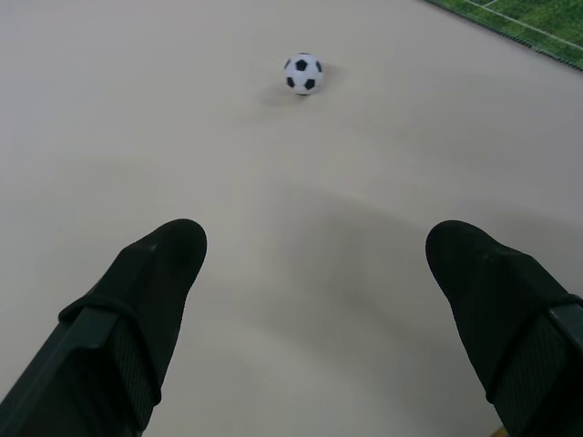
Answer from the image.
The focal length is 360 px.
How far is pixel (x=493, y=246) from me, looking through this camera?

About 80 millimeters.

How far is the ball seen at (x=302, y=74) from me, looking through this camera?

About 208 millimeters.

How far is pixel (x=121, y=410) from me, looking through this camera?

About 63 millimeters.

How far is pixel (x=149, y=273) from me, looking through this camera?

About 70 millimeters.

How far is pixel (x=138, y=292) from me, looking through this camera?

About 65 millimeters.

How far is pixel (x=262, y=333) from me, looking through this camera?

About 122 millimeters.

